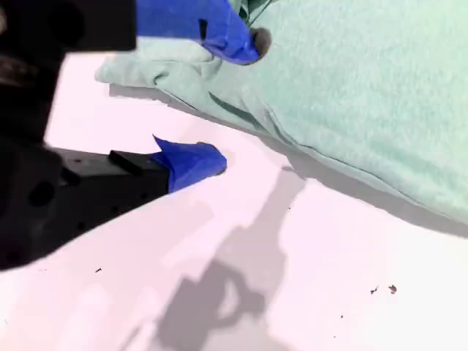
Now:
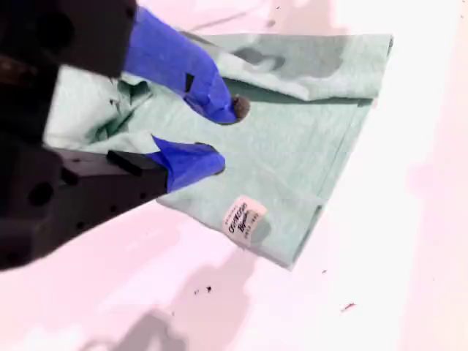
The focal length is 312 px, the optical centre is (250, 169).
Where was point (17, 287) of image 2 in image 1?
[134, 273]
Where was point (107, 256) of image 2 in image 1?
[232, 248]
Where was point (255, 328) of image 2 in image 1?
out of view
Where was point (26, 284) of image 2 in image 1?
[143, 271]
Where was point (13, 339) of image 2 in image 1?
[131, 332]
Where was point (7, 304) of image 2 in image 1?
[124, 291]
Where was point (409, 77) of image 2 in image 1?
out of view
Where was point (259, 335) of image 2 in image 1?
out of view
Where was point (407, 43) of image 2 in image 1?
out of view
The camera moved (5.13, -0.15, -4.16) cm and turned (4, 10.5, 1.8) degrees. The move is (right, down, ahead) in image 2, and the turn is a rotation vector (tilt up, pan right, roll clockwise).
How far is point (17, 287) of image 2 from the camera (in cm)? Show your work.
Same point in image 1: (134, 273)
Lens distortion: too large to triangulate
Estimated depth ≈ 20.8 cm
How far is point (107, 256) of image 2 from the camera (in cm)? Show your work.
Same point in image 1: (232, 248)
Lens distortion: too large to triangulate
Estimated depth ≈ 19.8 cm
